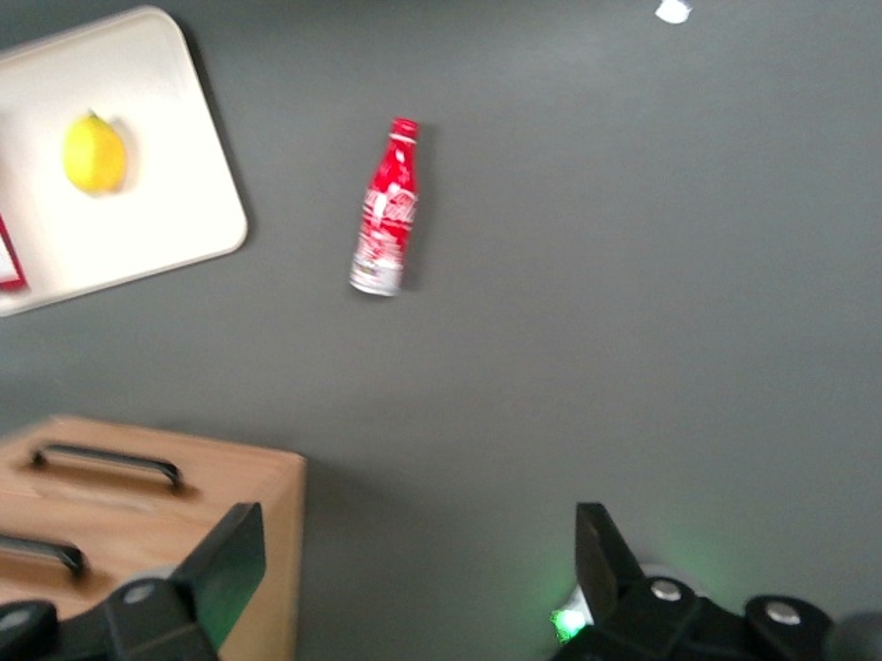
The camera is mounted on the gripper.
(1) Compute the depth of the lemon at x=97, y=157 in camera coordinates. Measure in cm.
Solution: about 56.6 centimeters
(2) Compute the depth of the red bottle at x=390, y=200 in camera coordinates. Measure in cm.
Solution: about 56.1 centimeters
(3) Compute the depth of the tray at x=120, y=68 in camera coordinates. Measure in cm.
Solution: about 58.6 centimeters
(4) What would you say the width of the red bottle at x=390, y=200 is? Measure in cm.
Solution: about 5.5 centimeters
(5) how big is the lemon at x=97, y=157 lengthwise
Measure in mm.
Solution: about 84 millimeters
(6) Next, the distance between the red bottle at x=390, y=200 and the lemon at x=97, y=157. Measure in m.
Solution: about 0.321 meters
